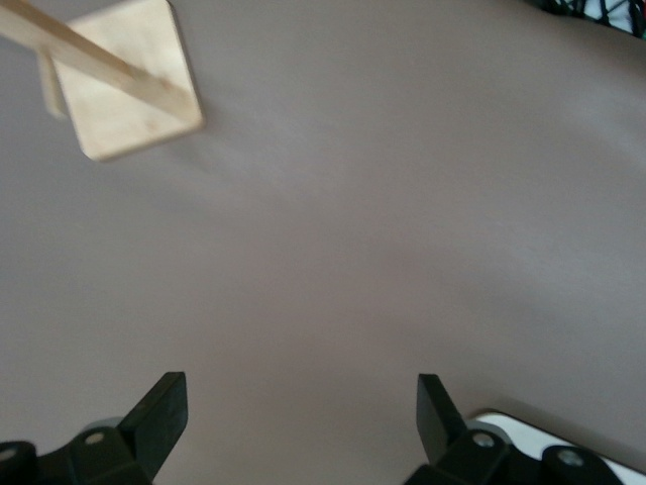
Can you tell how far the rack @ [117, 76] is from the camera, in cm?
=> 45.0
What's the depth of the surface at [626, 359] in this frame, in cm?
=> 46.5
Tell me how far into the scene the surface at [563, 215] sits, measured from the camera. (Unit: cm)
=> 45.4
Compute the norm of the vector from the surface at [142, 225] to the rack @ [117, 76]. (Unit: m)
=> 0.179
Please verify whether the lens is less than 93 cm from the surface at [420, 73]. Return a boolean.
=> true
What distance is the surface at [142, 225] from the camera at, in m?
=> 0.505
